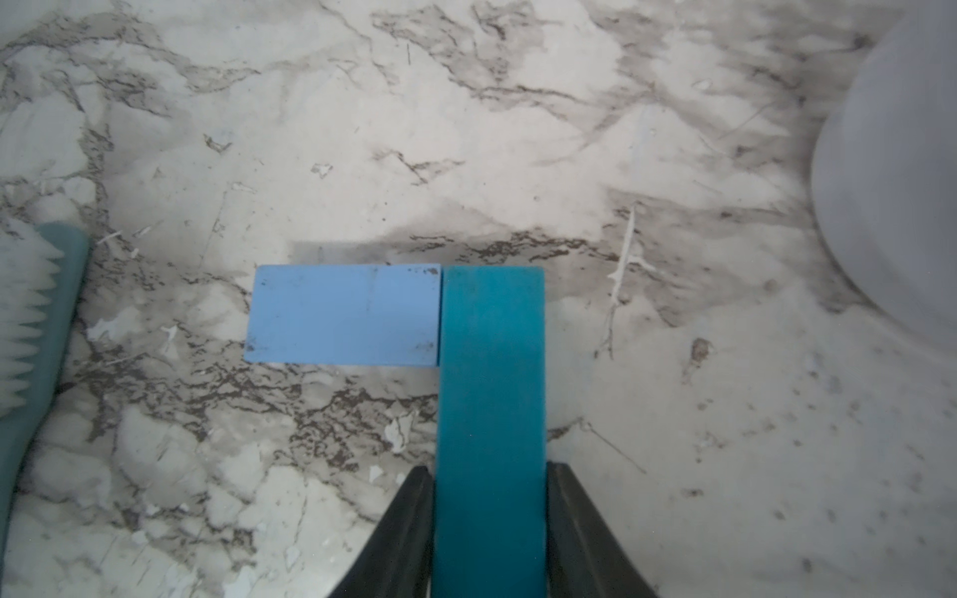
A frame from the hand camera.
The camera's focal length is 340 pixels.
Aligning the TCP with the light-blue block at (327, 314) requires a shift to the left.
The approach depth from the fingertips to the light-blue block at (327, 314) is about 2.5 centimeters.
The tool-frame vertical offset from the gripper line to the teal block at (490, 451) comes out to 2.1 centimeters up.
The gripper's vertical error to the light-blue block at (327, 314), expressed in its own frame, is 3.8 centimeters up.
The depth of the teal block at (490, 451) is 8.0 centimeters.
